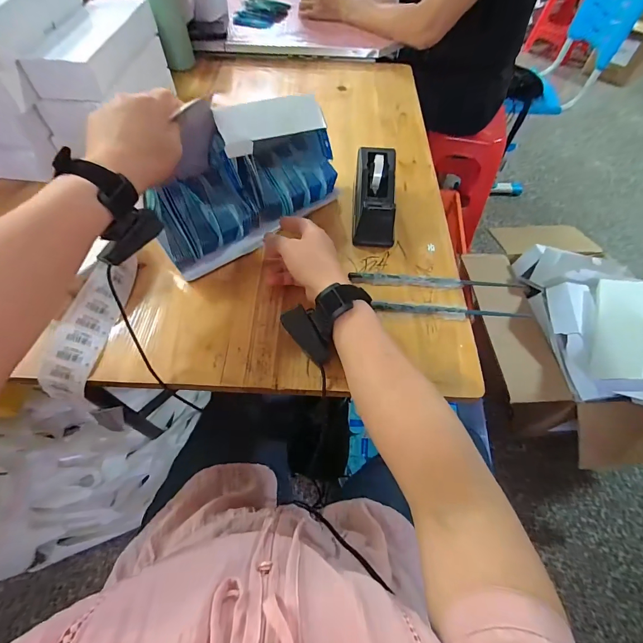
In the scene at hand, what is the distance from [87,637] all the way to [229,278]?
1.199 ft

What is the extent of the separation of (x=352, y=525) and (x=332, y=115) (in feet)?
2.443

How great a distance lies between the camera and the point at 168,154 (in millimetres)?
342

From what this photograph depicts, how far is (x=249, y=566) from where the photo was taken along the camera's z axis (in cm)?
26.4

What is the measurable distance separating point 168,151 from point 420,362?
0.356 metres

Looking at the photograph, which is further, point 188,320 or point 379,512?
point 379,512

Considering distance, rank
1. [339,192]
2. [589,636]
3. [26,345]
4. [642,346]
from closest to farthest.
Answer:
[26,345]
[339,192]
[642,346]
[589,636]

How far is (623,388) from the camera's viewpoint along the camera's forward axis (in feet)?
2.360

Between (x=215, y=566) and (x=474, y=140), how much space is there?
144.6cm

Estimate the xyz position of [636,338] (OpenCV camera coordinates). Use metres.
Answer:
(0.650, 0.035, 0.697)

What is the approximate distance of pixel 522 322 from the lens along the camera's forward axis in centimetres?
99.3

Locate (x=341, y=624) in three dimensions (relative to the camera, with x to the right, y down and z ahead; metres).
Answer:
(0.013, 0.197, 0.220)

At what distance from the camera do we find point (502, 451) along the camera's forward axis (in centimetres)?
103.8

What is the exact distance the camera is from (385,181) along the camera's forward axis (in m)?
0.487

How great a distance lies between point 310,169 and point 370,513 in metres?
0.506

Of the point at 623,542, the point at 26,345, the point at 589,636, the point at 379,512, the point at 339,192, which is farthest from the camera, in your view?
the point at 623,542

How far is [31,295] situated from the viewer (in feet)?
0.863

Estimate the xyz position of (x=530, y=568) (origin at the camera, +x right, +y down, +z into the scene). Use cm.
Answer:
(15.0, 17.7, 24.3)

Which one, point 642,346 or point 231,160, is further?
point 642,346

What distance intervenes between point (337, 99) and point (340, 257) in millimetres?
482

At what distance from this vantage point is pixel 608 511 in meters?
0.966

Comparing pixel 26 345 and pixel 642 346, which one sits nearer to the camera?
pixel 26 345

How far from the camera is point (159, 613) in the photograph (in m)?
0.211
